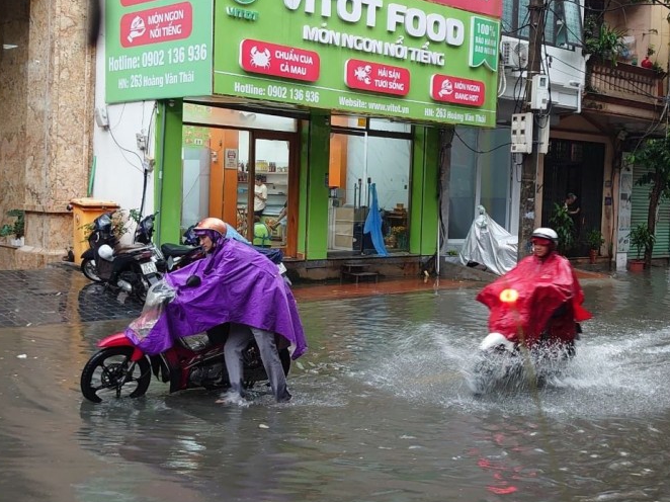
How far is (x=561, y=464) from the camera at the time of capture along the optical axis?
6237mm

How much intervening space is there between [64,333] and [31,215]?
6.16 meters

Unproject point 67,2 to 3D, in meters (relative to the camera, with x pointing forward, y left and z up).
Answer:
(16.06, 4.55, 4.23)

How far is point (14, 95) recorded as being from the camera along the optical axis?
57.6 ft

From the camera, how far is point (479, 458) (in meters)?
6.31

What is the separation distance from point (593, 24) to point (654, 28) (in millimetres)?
3493

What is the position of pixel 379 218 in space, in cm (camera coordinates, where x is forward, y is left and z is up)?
(1874, -89, 67)

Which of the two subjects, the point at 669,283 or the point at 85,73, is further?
the point at 669,283

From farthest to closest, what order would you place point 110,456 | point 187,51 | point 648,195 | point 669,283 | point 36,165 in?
point 648,195, point 669,283, point 36,165, point 187,51, point 110,456

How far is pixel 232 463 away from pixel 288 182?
11437 mm

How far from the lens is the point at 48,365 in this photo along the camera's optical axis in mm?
9117

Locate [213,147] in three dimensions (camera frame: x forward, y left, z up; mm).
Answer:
(15860, 2054, 1758)

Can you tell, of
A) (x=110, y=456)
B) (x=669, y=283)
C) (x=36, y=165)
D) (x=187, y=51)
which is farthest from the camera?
(x=669, y=283)

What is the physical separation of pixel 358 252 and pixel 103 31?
625cm

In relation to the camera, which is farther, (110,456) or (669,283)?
(669,283)

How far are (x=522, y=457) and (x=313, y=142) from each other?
11539mm

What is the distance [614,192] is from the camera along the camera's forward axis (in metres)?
24.8

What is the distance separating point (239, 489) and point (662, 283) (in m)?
16.5

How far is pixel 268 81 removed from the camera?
14.6 m

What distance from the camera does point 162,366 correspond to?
7805 millimetres

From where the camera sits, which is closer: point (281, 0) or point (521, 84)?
point (281, 0)

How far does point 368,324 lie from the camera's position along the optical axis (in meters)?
12.7

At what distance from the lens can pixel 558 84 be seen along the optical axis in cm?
2010
